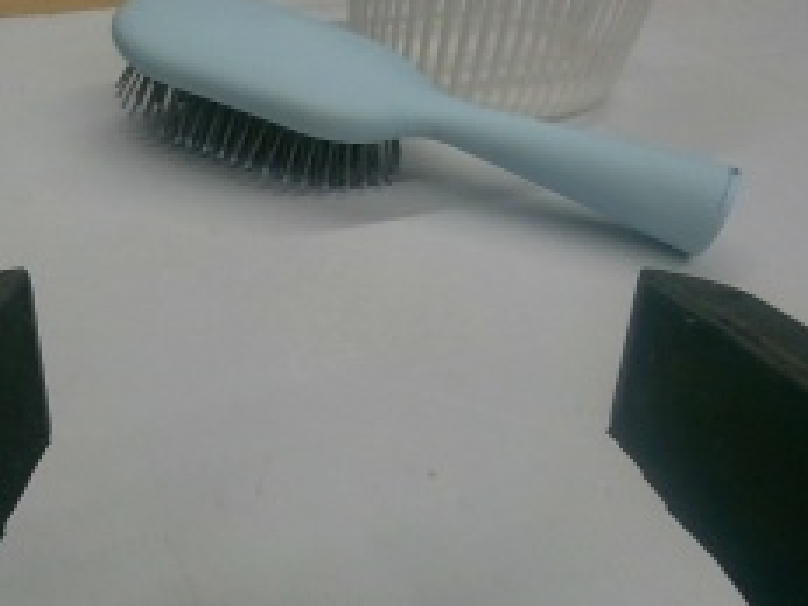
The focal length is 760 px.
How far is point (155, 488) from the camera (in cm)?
17.7
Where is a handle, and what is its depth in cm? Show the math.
Position in the image: (662, 190)
Opposite edges: (429, 117), (725, 215)
Span in pixels = sqrt((725 - 429)^2 + (215 - 117)^2) = 312 px
Physical span ≈ 10.1 cm
Distance = focal length * physical span / span in pixels = 760 * 10.1 / 312 = 24.6 cm
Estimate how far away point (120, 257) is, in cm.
24.0
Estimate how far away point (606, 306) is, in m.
0.240
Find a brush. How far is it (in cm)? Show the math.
Position in the image: (260, 85)
Opposite edges: (115, 37), (715, 237)
Span in pixels = sqrt((715 - 115)^2 + (237 - 37)^2) = 632 px
Physical span ≈ 21.4 cm
Distance = focal length * physical span / span in pixels = 760 * 21.4 / 632 = 25.7 cm
